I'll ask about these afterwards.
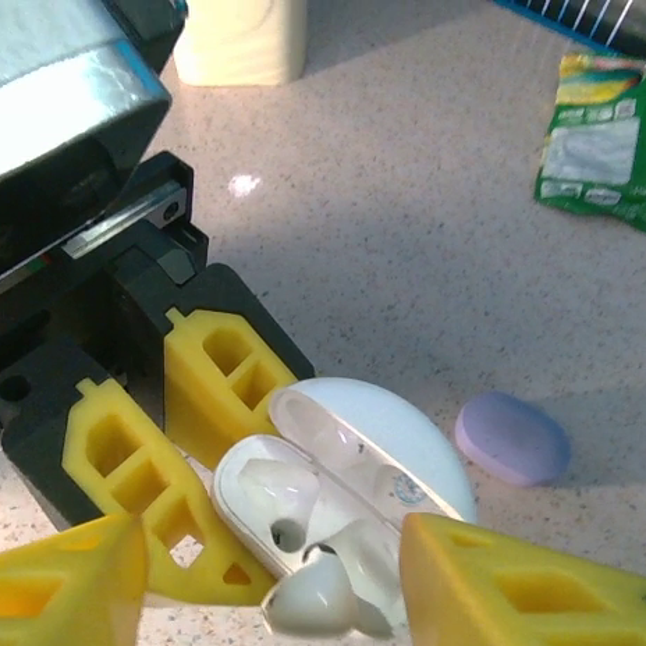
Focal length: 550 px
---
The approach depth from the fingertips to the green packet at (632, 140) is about 35 cm.
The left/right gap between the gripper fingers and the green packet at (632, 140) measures 27 cm right.
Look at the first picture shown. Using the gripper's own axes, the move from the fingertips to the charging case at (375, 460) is 2 cm right, 1 cm up and 1 cm forward.
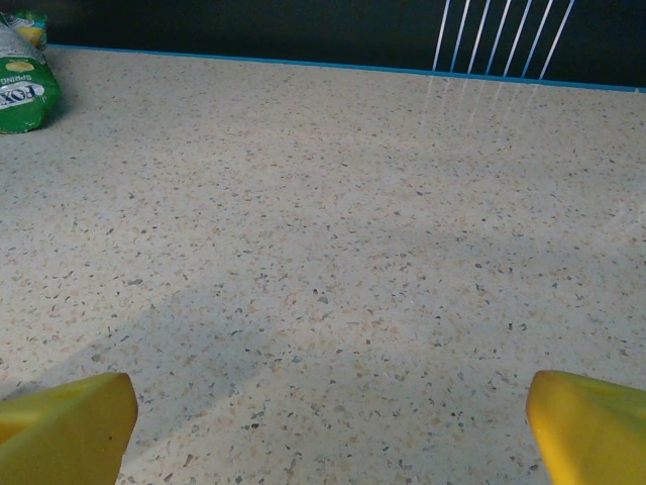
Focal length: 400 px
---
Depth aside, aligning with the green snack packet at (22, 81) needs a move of 24 cm left and 5 cm up.
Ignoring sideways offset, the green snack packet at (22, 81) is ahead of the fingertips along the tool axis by 26 cm.
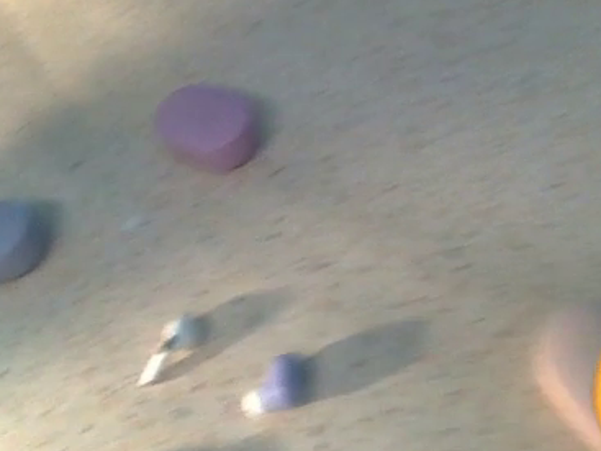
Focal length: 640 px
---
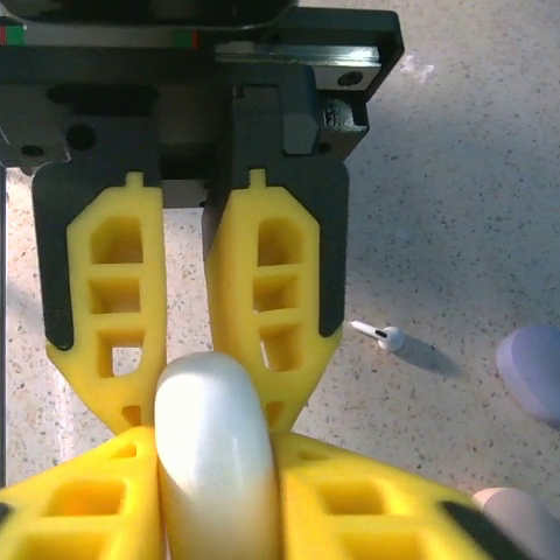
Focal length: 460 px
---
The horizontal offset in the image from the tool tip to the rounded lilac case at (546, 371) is 19 cm right.
